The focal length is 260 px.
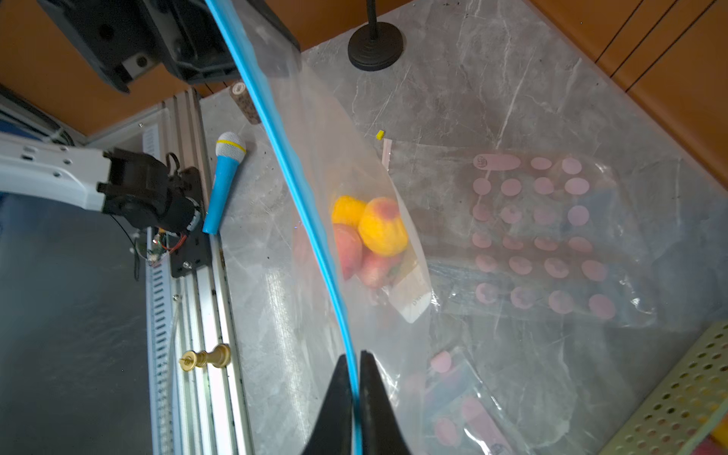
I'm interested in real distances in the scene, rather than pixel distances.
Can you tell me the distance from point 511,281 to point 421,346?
144mm

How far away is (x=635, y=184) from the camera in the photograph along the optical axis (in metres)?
0.36

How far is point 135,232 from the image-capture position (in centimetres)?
47.9

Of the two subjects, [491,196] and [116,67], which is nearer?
[116,67]

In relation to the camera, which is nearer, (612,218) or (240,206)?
(612,218)

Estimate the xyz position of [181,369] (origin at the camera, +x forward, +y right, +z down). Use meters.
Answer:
(0.387, -0.266, 0.209)

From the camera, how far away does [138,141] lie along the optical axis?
22.45 inches

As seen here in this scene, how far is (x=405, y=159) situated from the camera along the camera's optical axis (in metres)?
0.44

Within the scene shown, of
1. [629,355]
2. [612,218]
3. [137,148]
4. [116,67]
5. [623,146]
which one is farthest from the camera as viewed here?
[137,148]

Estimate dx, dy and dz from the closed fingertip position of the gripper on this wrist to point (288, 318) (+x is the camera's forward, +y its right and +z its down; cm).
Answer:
(29.0, -10.2, 8.5)

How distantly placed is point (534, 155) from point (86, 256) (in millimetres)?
816

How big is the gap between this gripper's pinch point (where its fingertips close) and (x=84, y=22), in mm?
189

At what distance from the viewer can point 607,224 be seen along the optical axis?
1.128 feet

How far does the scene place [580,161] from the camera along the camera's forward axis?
381 mm

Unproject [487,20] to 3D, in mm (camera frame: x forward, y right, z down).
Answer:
(511, 265, -378)

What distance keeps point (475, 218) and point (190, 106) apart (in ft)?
2.08

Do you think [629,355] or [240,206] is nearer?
[629,355]

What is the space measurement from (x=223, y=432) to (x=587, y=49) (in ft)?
2.74

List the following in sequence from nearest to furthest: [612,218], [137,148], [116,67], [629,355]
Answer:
[116,67] < [629,355] < [612,218] < [137,148]

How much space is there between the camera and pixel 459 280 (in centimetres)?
36.1

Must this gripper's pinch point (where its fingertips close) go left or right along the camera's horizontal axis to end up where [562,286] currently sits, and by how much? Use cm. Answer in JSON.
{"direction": "right", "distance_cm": 25.4}

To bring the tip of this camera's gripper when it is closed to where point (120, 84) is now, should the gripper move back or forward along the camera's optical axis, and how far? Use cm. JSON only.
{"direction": "forward", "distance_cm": 4.6}

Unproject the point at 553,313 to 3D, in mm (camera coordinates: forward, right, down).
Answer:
(314, 244, 104)

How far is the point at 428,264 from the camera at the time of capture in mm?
374

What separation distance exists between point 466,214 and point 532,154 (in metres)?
0.14

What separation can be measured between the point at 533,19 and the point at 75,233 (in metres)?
0.98

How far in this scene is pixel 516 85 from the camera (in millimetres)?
450
